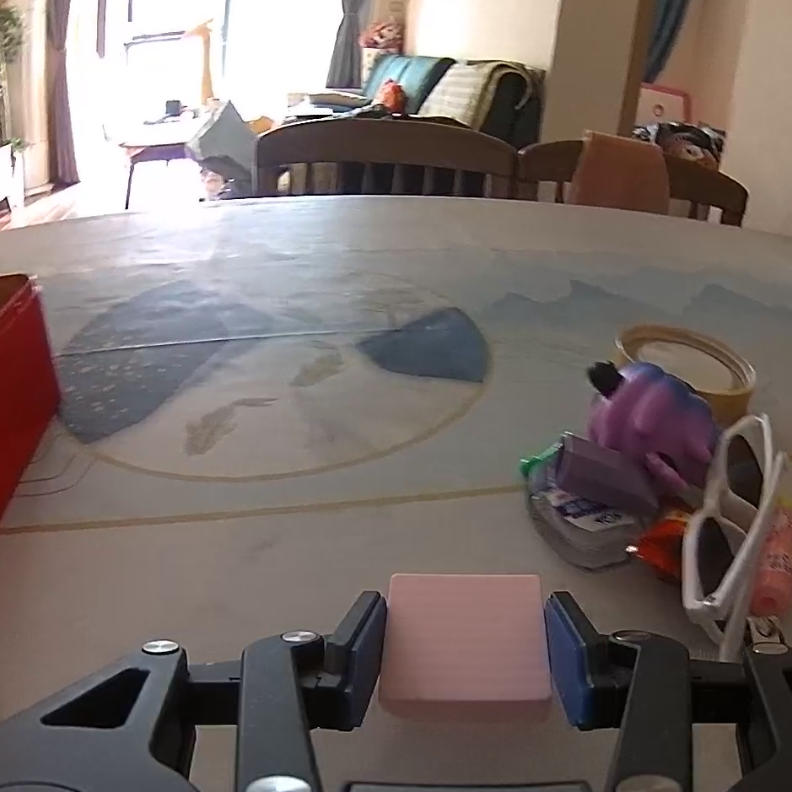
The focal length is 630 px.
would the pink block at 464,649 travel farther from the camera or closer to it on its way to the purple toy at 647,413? farther
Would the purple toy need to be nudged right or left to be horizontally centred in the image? left
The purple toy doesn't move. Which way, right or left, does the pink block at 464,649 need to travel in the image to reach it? right
